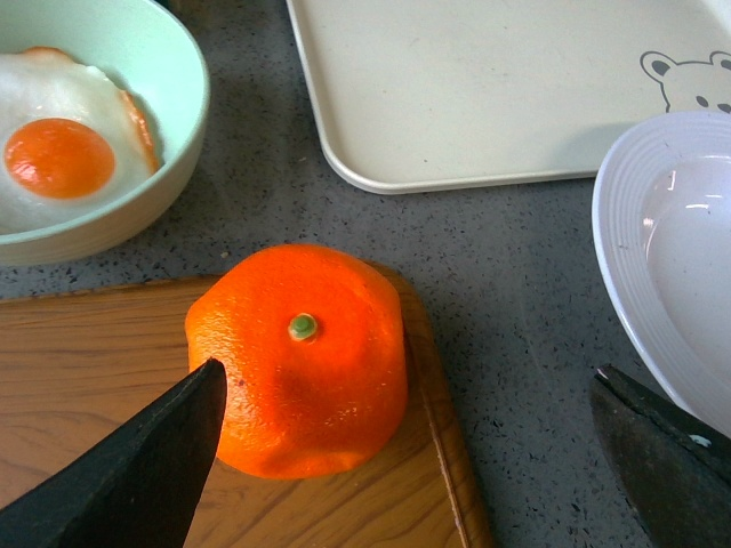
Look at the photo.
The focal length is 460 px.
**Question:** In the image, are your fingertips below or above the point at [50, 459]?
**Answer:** above

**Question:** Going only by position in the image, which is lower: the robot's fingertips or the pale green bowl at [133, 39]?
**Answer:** the robot's fingertips

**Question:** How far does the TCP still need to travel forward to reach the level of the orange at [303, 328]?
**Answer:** ~23 millimeters

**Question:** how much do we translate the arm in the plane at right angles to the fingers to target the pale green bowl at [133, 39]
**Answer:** 112 millimeters to the left / 62 millimeters up

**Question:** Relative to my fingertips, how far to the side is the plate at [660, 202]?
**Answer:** 154 millimeters to the right

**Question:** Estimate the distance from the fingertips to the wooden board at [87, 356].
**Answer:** ~127 millimeters

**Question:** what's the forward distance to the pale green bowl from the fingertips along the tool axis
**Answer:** ~152 millimeters

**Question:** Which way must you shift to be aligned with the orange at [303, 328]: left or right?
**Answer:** left

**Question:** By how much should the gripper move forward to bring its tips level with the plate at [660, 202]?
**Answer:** ~158 millimeters

